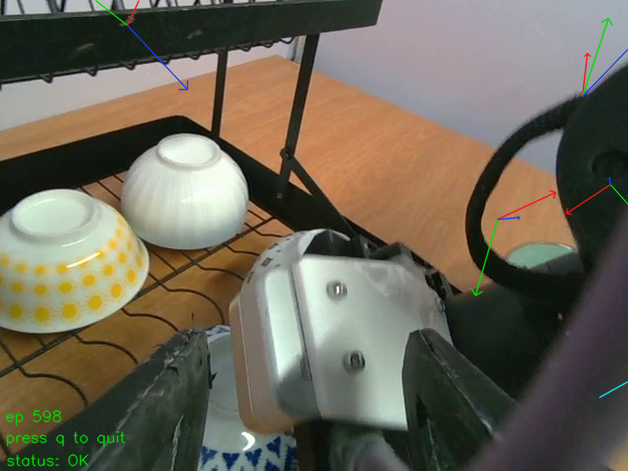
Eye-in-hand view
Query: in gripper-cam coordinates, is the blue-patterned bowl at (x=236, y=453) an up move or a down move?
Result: Down
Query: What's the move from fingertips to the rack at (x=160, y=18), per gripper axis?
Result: Left: 5.7 cm, up: 6.1 cm and forward: 10.9 cm
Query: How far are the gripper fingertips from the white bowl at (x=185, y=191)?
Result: 29.2 cm
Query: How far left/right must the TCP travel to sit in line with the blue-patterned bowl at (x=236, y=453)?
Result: Left: 3.4 cm
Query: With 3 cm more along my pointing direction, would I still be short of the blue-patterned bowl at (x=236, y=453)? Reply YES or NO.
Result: YES
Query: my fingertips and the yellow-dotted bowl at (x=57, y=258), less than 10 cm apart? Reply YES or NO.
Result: NO
